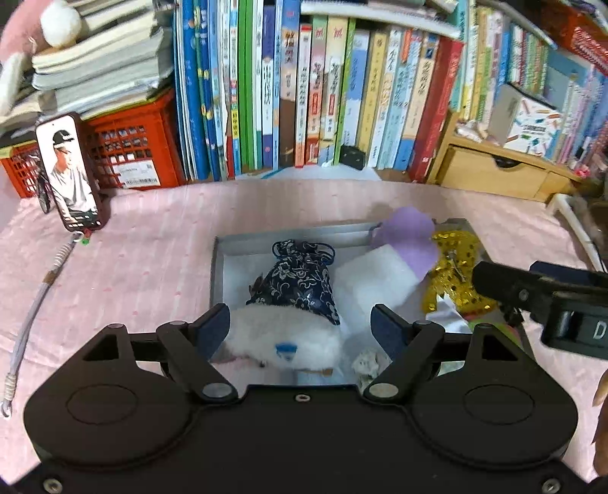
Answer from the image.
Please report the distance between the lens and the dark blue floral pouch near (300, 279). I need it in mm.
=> That's 233 millimetres.
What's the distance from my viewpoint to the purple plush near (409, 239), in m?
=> That's 0.262 metres.
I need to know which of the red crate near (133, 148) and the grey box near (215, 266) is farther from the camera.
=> The red crate.
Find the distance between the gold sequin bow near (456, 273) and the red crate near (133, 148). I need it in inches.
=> Roughly 16.1 inches in a straight line.
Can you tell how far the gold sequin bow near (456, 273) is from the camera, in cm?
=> Approximately 25.8 centimetres.
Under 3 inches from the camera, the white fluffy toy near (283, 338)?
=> no
